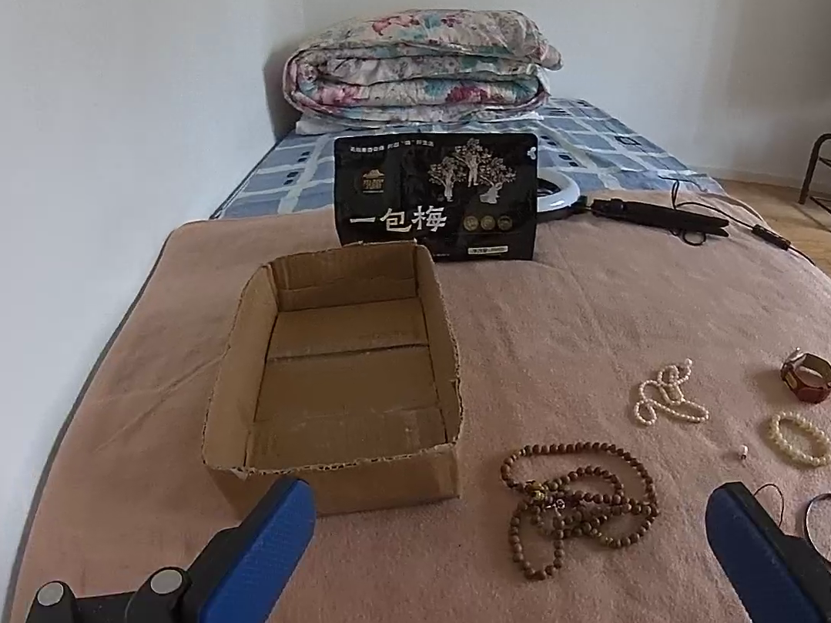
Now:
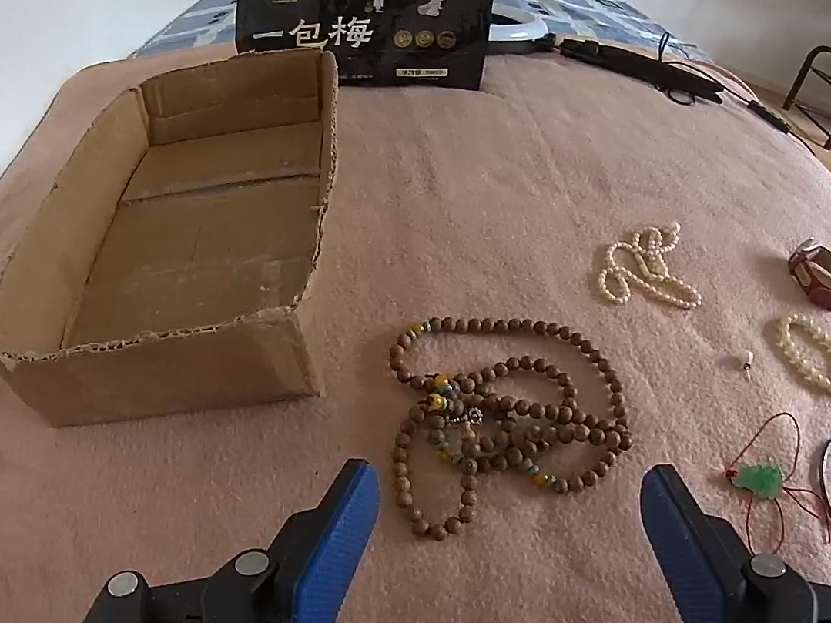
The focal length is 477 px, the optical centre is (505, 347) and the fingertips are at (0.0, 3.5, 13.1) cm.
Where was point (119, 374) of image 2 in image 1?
[335, 486]
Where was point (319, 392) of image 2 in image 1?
[458, 496]
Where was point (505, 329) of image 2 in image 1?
[574, 450]
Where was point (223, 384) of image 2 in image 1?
[404, 492]
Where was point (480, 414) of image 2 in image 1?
[563, 502]
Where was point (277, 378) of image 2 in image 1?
[438, 488]
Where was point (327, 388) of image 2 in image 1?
[462, 493]
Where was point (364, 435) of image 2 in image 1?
[489, 521]
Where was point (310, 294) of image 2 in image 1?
[461, 435]
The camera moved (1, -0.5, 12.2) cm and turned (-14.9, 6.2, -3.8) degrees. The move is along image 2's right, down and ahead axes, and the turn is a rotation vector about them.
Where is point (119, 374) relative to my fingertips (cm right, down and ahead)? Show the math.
Same point in image 1: (335, 486)
Lens distortion: too large to triangulate
Depth by eye ≈ 13.6 cm
Right of the camera ≈ -14.6 cm
Down from the camera ≈ 1.0 cm
Offset = (right, down, depth) − fingertips = (-14.6, 1.0, 13.6) − (0.0, 3.5, 13.1) = (-14.6, -2.5, 0.5) cm
Between the fingers? no
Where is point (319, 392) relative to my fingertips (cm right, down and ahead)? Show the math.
Same point in image 1: (458, 496)
Lens distortion: too large to triangulate
Depth by eye ≈ 18.5 cm
Right of the camera ≈ -7.7 cm
Down from the camera ≈ 1.9 cm
Offset = (right, down, depth) − fingertips = (-7.7, 1.9, 18.5) − (0.0, 3.5, 13.1) = (-7.7, -1.6, 5.4) cm
Between the fingers? no
